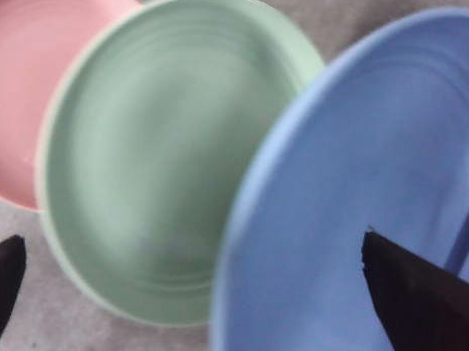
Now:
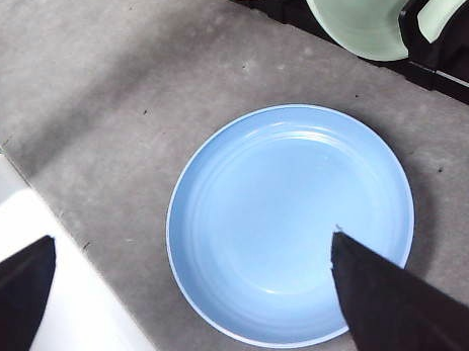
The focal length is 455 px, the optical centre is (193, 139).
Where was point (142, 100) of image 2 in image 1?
[31, 328]
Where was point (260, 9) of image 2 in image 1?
hidden
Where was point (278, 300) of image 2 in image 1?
out of view
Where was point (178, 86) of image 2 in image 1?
[63, 307]
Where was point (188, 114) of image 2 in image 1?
[74, 350]
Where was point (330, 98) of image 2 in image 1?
hidden
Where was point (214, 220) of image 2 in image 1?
out of view
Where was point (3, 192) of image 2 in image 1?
out of view
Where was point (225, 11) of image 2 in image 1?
hidden
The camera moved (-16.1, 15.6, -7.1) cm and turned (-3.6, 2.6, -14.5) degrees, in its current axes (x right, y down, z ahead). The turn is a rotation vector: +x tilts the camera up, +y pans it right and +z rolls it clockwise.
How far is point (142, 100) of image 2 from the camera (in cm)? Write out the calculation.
In image 1: (31, 328)
Lens distortion: small
Without the rotation = (31, 328) rotated by (3.6, -2.6, 14.5) degrees = (-28, 250)
Parallax in x = -28 − 142 = -170 px
Pixels from centre = -28 − 193 = -221 px
Depth = (focal length × move right − pixels from centre × move ahead) ÷ parallax = (455 × (-16.1) − (-221) × (-7.1)) ÷ (-170) = (-7325.5 − 1569.1) ÷ (-170) = -8894.6 ÷ (-170) = 52.3 cm
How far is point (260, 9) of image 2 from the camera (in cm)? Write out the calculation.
In image 1: hidden, so can't triangulate
Estimated depth ≈ 50.9 cm
